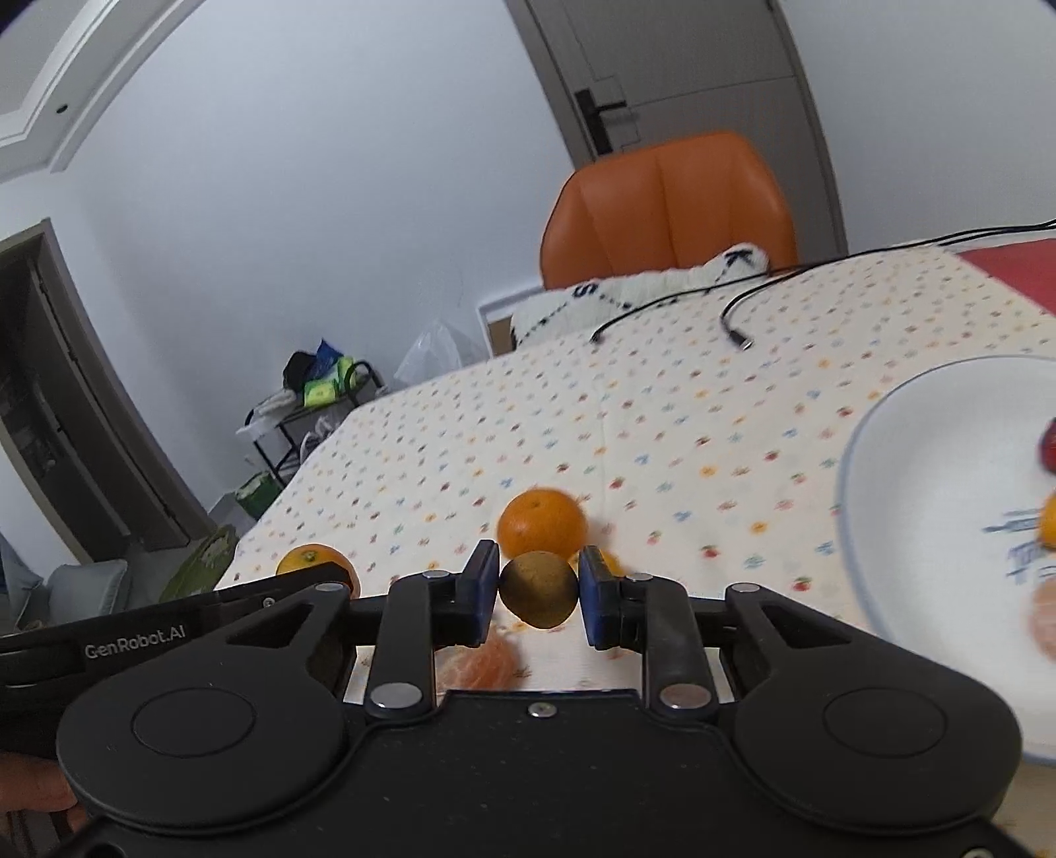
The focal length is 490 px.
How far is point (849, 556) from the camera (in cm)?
13.4
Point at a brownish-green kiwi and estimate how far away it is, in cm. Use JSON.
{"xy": [538, 589], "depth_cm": 11.8}
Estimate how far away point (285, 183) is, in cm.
153.8
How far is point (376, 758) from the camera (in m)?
0.044
